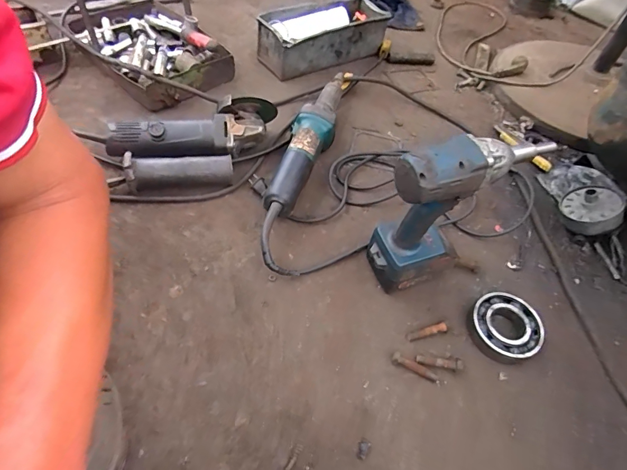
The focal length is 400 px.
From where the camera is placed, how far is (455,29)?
1151 millimetres

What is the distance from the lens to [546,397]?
518 millimetres

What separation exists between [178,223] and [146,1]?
64.6 cm

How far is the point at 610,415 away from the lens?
502 mm

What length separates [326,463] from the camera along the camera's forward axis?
1.514 ft

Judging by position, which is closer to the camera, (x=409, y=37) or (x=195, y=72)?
(x=195, y=72)

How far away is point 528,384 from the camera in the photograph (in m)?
0.528

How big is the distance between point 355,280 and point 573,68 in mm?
769

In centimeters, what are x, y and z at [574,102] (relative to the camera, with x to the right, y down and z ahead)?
(56.2, -28.6, 86.6)

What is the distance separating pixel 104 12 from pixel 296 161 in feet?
2.136

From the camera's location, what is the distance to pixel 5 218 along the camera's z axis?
0.261 metres

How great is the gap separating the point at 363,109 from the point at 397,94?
0.098 m

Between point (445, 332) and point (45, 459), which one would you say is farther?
point (445, 332)

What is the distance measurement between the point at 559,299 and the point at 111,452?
622mm

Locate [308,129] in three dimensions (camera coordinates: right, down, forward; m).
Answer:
(-0.009, -0.183, 0.694)

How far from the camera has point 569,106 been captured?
2.826 ft

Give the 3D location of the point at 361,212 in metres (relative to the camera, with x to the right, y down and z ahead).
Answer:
(0.081, -0.038, 0.683)

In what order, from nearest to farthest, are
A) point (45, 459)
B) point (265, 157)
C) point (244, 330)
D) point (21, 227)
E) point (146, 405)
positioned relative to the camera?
point (45, 459) → point (21, 227) → point (146, 405) → point (244, 330) → point (265, 157)

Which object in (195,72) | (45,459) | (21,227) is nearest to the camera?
(45,459)

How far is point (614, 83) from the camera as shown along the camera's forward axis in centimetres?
55.4

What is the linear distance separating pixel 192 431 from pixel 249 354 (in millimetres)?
109

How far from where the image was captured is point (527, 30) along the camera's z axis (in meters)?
1.184

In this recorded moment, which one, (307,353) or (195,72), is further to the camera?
(195,72)
